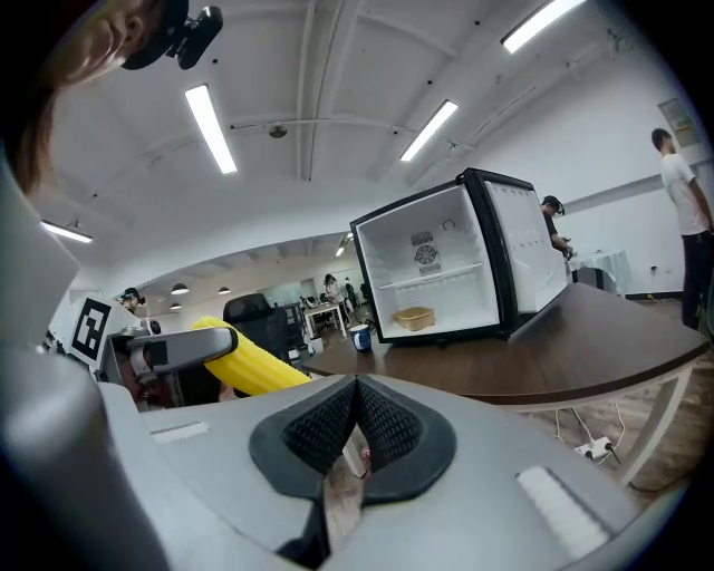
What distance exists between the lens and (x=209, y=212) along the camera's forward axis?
91.55 inches

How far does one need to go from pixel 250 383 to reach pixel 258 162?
3451 millimetres

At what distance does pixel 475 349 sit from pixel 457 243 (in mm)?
423

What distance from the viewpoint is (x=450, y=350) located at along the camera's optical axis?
1.483ft

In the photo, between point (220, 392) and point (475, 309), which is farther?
point (475, 309)

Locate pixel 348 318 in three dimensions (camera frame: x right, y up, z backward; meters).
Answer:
(-0.241, -0.850, -4.413)

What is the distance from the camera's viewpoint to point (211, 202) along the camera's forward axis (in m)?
2.316

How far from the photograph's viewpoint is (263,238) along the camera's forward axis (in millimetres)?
2715

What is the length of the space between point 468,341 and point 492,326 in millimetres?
90

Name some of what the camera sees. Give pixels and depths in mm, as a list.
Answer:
- corn (248, 360): 137 mm

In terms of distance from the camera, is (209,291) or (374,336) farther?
(209,291)

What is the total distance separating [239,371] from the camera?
131 millimetres

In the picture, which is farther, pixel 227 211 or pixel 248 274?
pixel 248 274

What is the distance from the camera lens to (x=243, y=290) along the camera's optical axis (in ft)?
12.936

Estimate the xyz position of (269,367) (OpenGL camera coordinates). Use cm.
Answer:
(-8.9, -8.2, -15.0)

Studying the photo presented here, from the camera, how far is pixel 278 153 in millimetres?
2228

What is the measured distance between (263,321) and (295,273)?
11.824 ft

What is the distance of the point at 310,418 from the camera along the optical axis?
0.213 feet
